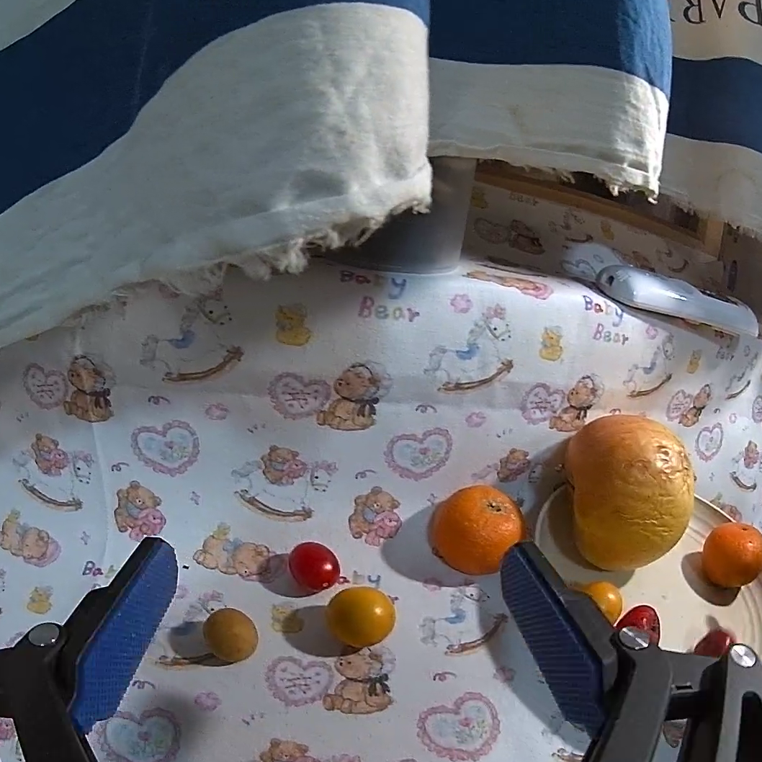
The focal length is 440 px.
The actual distance between the yellow tomato located at (361, 616) and the big yellow grapefruit located at (631, 491) is close to 6 inches.
The Euclidean distance from the brown longan located at (230, 634) to the cream plate located at (689, 595) measures 10 inches.
The true width of the red tomato located at (315, 564) is 1 inch.
Relative to the camera, the brown longan sits at a depth of 7 inches.
Looking through the camera, the yellow tomato located at (361, 616) is about 7 inches away.
